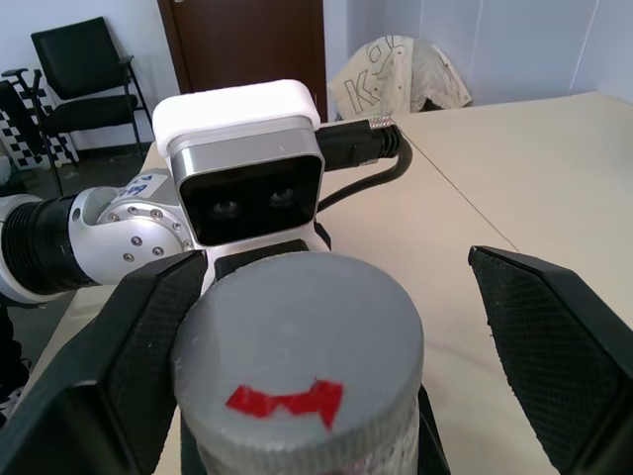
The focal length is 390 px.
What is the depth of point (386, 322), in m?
0.072
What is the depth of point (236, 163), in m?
0.103
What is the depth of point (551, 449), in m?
0.069
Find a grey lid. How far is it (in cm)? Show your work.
Location: (300, 319)
Opposite edges: (173, 362), (421, 362)
Size in the image = 421 − 173 = 248 px
Physical size ≈ 4.5 cm
Depth = focal length × physical size ÷ size in the image = 390 × 4.5 ÷ 248 = 7.1 cm
